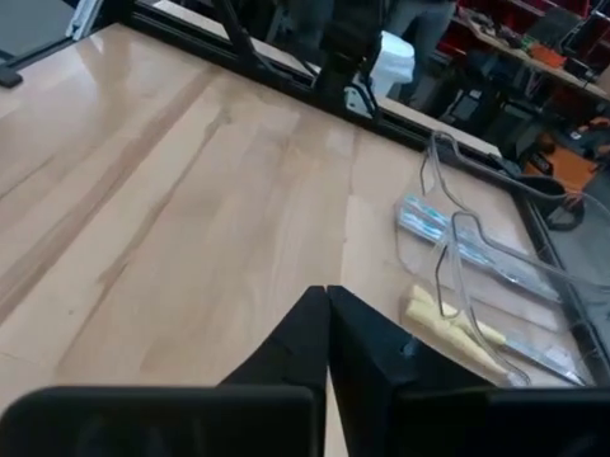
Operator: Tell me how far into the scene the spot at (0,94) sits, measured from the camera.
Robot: 41cm from the camera.
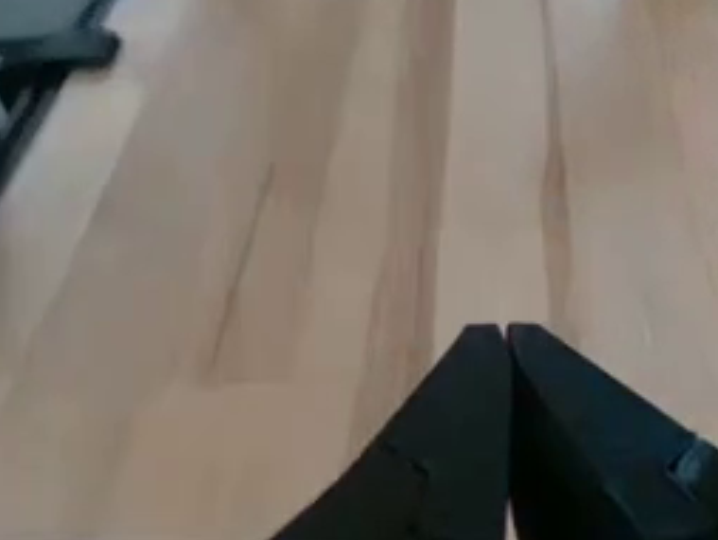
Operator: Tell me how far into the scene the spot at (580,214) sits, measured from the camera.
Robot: 33cm from the camera.
